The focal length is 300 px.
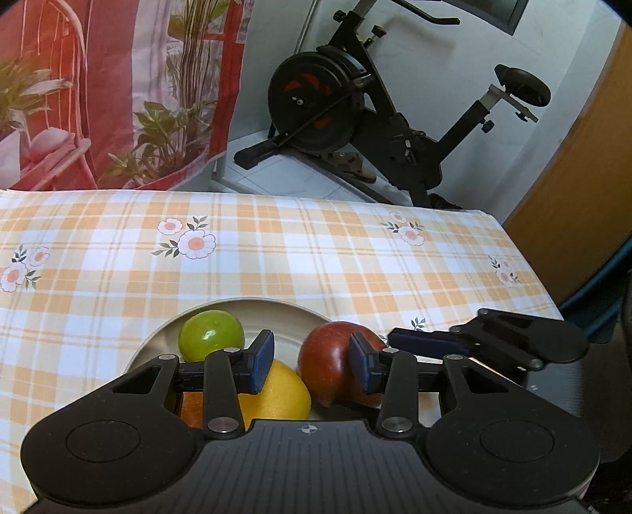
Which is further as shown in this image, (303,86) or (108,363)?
(303,86)

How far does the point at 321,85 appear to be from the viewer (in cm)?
101.7

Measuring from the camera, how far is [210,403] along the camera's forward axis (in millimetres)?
69

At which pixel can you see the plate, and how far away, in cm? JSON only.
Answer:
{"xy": [253, 305], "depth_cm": 22.1}

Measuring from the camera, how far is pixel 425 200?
111.4 centimetres

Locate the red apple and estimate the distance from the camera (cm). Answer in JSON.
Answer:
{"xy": [328, 364], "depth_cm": 16.1}

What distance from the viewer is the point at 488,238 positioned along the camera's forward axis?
440mm

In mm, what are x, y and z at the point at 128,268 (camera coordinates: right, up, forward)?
(-168, 0, 236)

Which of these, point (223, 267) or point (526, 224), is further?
point (526, 224)

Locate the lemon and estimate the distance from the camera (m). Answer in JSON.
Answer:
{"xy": [281, 395], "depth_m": 0.154}

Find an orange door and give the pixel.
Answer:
(585, 170)

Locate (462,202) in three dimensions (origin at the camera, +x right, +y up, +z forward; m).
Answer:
(0.726, 0.313, 1.249)

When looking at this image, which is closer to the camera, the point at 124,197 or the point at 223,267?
the point at 223,267

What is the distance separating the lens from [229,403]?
7.0cm

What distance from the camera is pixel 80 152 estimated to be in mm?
400

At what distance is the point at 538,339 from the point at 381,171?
3.660 ft

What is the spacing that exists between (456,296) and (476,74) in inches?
44.49

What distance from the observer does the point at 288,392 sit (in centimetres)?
15.8

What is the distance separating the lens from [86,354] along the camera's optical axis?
0.177 m

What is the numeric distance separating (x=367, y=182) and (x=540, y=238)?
865 mm

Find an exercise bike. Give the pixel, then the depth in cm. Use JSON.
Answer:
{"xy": [356, 103], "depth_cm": 100.6}

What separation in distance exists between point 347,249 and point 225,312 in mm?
173
